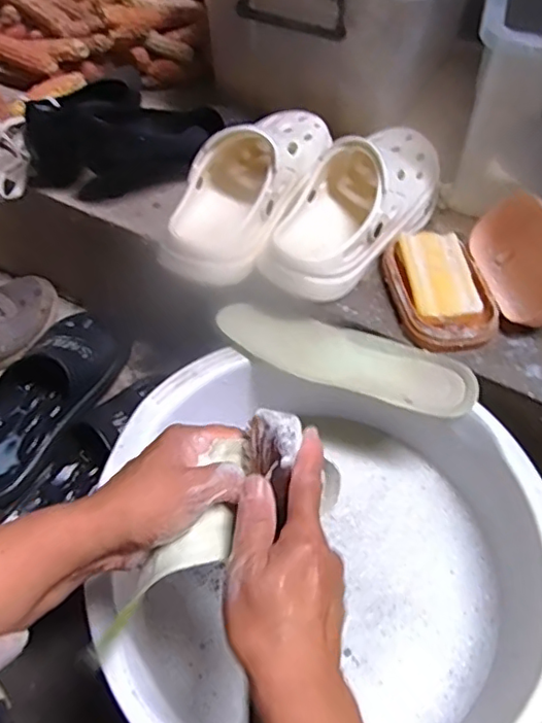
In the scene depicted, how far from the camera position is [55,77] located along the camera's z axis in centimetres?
79.9

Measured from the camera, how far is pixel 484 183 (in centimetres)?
69.1

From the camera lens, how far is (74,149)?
655 millimetres

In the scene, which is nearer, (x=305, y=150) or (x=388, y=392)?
(x=388, y=392)

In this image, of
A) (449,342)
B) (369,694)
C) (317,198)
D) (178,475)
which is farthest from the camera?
(317,198)

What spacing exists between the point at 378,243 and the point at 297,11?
0.893 ft

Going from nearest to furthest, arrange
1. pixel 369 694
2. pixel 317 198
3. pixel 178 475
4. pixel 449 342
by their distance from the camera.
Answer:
pixel 178 475, pixel 369 694, pixel 449 342, pixel 317 198

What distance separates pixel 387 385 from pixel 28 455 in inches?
16.55

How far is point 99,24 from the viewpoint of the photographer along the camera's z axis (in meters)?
0.827

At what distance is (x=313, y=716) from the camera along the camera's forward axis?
308 mm

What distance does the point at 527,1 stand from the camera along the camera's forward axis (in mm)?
827

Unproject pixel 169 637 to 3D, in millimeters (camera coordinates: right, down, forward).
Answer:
(-88, 238, 522)

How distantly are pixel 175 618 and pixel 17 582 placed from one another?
234 millimetres

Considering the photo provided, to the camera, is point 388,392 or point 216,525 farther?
point 388,392

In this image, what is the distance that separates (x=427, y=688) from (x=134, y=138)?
60.3 centimetres

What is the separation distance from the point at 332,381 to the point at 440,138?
43.8cm

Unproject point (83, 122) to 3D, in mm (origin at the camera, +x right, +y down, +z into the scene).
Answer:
(-198, -254, 634)

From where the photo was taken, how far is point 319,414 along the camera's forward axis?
66.0 centimetres

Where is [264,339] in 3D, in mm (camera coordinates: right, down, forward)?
(-6, -22, 584)

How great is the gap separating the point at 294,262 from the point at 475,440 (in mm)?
260

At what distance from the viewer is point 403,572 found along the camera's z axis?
1.855 ft

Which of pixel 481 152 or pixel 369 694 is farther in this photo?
pixel 481 152

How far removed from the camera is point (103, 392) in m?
0.749
